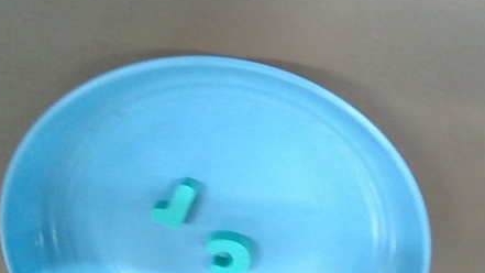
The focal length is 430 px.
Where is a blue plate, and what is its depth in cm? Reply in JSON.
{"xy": [291, 173], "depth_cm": 19.6}
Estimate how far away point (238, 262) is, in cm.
21.6
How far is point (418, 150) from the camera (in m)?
0.195
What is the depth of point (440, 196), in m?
0.206
